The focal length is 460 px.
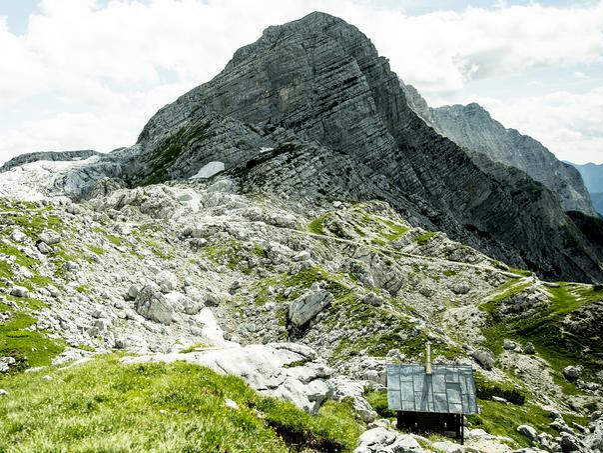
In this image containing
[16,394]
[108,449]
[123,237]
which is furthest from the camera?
[123,237]

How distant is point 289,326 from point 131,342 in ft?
81.7

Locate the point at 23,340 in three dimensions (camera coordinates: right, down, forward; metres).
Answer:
(-19.02, 7.80, 31.41)

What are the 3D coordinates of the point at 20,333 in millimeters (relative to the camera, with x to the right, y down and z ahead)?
(-19674, 7498, 32152)

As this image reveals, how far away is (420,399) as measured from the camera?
3244 cm

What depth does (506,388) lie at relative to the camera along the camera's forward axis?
5482 centimetres

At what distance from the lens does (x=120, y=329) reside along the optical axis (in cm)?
4188

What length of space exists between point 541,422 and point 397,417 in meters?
25.1

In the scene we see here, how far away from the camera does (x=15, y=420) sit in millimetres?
11043

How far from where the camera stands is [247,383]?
17.0 meters

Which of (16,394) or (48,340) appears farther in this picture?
(48,340)

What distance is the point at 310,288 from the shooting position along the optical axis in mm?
66232

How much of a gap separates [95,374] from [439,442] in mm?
19749

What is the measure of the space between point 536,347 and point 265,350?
70.5 m

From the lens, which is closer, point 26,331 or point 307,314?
point 26,331

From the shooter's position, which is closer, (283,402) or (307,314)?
(283,402)

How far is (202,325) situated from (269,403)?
4370 cm

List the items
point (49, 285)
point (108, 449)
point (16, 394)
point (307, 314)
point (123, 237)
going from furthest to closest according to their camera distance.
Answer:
1. point (123, 237)
2. point (307, 314)
3. point (49, 285)
4. point (16, 394)
5. point (108, 449)

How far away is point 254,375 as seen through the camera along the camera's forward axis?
1931 cm

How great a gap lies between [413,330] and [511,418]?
1439 centimetres

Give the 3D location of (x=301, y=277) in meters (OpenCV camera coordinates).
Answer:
(0.09, 8.05, 71.63)

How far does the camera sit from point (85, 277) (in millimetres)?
49563

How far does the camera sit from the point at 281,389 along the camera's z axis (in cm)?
1929
